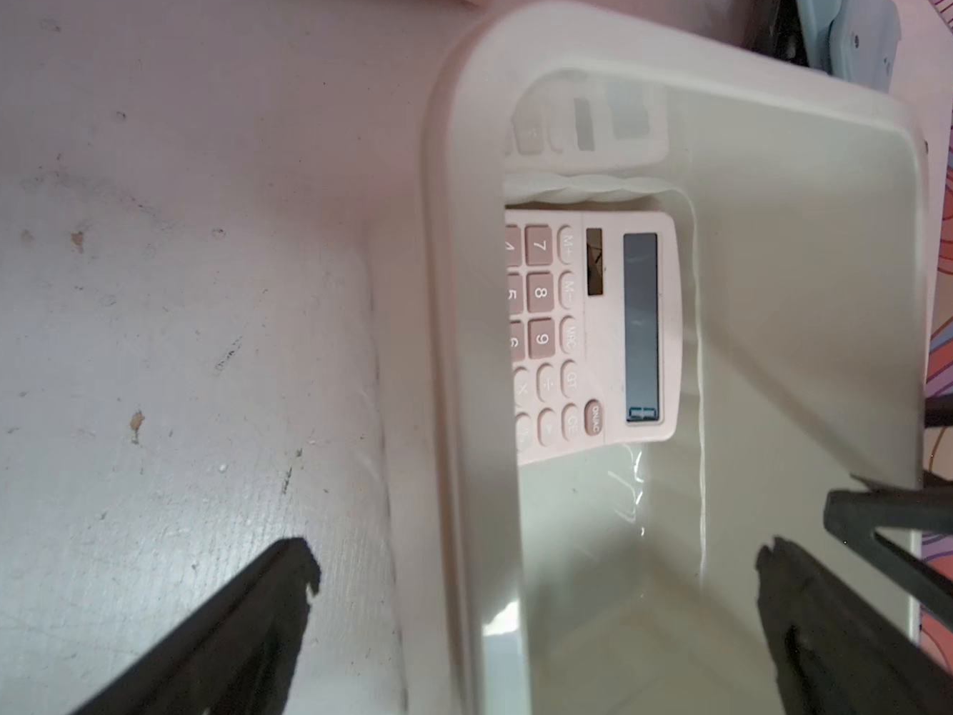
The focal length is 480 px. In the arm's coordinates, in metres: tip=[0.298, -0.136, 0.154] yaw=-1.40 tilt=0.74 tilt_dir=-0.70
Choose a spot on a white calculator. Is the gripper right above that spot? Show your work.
White calculator: at (596, 327)
Where the gripper would land: (348, 415)
Gap right in the image ≈ 0.114 m
Gap up in the image ≈ 0.032 m
Image right, in the arm's axes = (cos(yaw), sin(yaw)) = (cos(-1.40), sin(-1.40)) = (0.170, -0.985)
Image up, in the arm's axes = (-sin(yaw), cos(yaw)) = (0.985, 0.170)
Move = gap right × image right + gap up × image up = 0.114 × (0.170, -0.985) + 0.032 × (0.985, 0.170) = (0.051, -0.107) m
New position = tip + move = (0.298, -0.136) + (0.051, -0.107) = (0.349, -0.243) m
Distance to move = √(0.051² + (-0.107)²) = 0.119 m
Lined up (within 0.02 m)? 0.119 ≥ 0.02, so no
